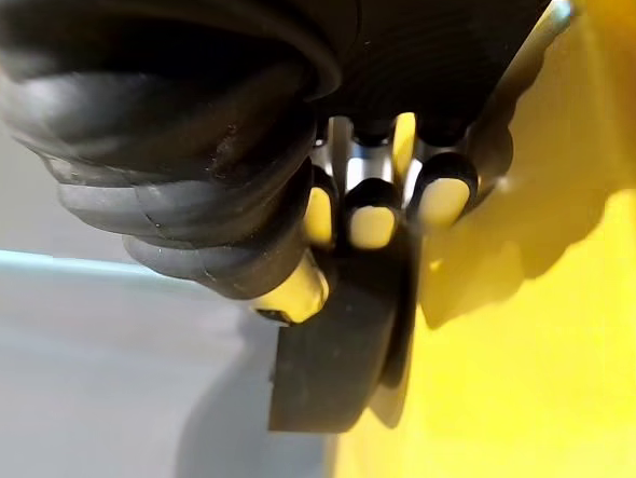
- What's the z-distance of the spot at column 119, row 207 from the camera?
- 59 mm
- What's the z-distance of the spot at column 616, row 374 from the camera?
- 79 mm
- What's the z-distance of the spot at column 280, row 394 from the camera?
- 147 mm
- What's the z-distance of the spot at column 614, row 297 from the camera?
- 82 mm
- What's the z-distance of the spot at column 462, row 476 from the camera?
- 127 mm
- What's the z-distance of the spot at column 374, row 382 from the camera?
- 158 mm
